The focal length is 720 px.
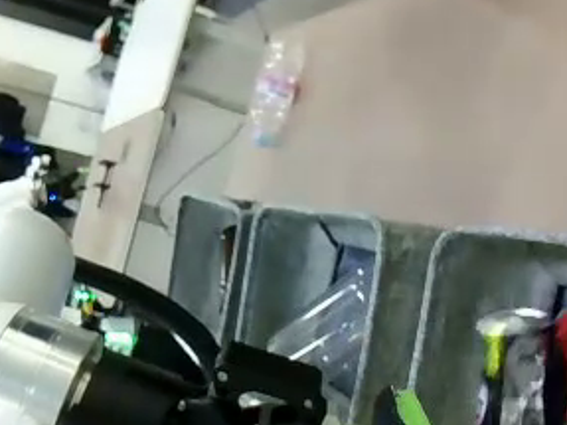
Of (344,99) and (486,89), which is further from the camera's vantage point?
(344,99)

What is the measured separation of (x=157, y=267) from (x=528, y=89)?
1819 mm

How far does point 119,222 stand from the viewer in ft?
7.80

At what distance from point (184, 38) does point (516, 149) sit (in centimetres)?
176.4

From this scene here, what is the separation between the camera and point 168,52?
7.566ft

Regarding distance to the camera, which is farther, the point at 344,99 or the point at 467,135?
the point at 344,99

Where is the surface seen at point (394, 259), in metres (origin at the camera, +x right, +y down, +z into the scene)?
(0.092, 0.038, 0.594)

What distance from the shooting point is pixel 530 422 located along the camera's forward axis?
0.47 metres

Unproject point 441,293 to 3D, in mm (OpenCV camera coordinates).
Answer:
(118, 58, 523)

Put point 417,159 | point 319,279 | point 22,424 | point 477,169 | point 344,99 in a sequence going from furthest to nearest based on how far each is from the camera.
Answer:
1. point 344,99
2. point 319,279
3. point 417,159
4. point 477,169
5. point 22,424

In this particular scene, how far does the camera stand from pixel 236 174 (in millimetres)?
1312

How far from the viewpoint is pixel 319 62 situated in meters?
1.09

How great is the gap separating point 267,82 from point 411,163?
1.386 feet

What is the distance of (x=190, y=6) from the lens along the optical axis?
2255mm

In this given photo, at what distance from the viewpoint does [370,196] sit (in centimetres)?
84.9

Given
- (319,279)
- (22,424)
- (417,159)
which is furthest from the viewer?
(319,279)

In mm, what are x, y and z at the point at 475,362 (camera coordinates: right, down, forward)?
(151, 113, 540)

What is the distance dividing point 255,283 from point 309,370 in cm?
45.1

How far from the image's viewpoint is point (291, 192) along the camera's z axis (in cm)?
107.0

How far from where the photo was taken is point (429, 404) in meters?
0.53

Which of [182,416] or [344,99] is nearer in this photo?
[182,416]

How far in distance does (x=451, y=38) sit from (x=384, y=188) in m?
0.19

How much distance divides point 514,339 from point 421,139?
32.8 cm
